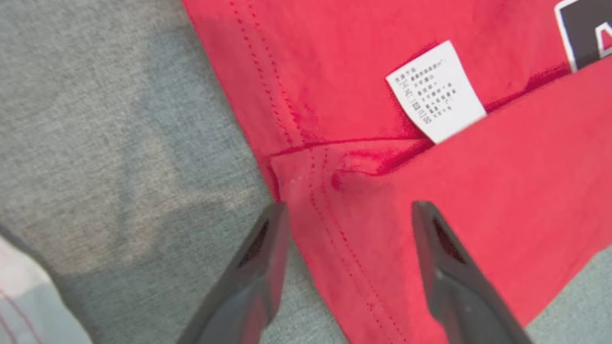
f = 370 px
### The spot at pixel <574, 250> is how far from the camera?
15.5 cm

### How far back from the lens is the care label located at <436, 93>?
12.9 cm

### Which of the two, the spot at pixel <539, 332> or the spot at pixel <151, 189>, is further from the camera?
the spot at pixel <539, 332>

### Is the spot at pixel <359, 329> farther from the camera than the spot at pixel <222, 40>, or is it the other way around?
the spot at pixel <359, 329>

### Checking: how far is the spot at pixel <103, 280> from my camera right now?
12.0 cm

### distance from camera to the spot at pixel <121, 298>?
12.2 cm

